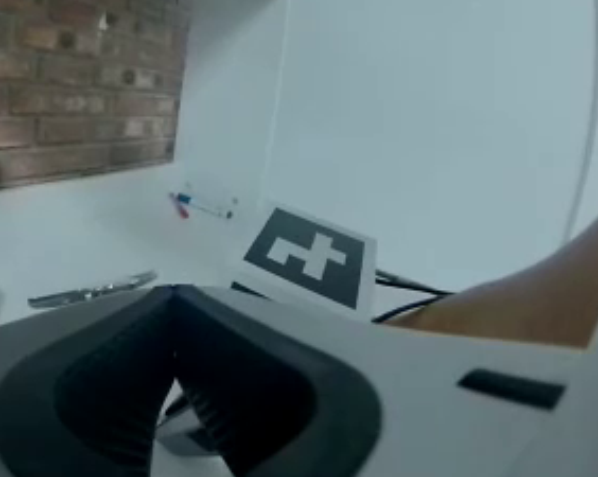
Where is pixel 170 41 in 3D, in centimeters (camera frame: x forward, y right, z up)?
(63.5, -28.7, 47.4)

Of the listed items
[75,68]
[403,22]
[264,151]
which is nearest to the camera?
[75,68]

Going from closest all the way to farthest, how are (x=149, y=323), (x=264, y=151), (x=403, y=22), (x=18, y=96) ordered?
(x=149, y=323) < (x=18, y=96) < (x=403, y=22) < (x=264, y=151)

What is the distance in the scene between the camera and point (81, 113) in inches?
18.86

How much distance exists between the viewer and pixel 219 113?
0.655 metres

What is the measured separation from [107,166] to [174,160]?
17.6cm

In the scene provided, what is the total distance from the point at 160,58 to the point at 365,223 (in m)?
0.591

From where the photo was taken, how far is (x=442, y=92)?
56.4 centimetres

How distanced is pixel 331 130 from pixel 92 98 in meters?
0.484

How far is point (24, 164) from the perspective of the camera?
0.406 m

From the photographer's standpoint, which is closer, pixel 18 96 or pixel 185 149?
pixel 18 96

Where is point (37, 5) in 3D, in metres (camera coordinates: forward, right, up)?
(0.295, -0.395, 0.357)

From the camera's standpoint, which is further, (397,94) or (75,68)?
(397,94)

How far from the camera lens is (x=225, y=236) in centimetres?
61.7

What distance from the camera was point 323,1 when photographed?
535 millimetres

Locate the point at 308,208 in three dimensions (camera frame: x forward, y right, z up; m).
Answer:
(0.695, 0.020, 0.060)

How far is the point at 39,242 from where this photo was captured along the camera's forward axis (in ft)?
1.293

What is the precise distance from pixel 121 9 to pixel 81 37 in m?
0.123

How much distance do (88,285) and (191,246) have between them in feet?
0.665

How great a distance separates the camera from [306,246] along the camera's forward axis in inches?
6.33

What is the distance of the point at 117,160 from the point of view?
62.3 centimetres

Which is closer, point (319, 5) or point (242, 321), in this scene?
point (242, 321)

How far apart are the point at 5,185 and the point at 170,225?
0.318 m
